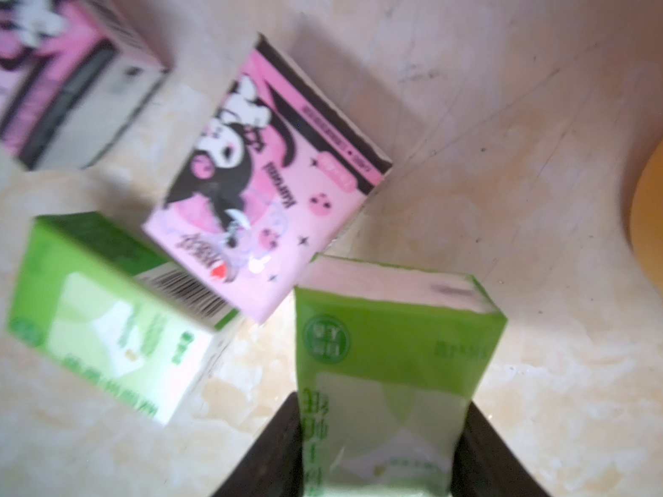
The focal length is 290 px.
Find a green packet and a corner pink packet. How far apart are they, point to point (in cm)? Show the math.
Green packet: pixel (112, 309), depth ≈ 9.9 cm
Corner pink packet: pixel (281, 171), depth ≈ 8.6 cm
Offset across the image ≈ 7.5 cm
Depth offset = 9.9 − 8.6 = 1.3 cm
Straight-line distance = √(offset across the image² + depth offset²) = √(7.5² + 1.3²) = 7.6 cm
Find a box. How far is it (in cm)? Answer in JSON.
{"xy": [64, 72], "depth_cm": 8.3}
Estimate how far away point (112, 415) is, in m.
0.15
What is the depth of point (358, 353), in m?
0.07
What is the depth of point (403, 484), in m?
0.08
